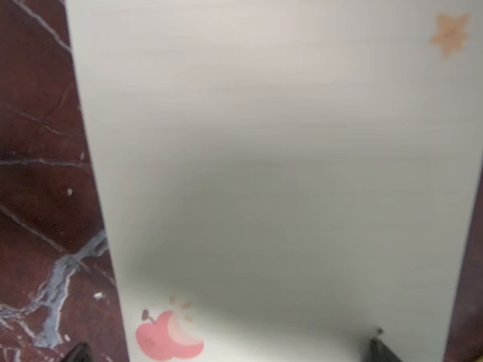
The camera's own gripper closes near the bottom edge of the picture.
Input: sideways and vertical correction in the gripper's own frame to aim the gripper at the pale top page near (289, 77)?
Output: right 15mm; up 69mm
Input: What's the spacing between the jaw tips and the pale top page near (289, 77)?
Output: about 74mm
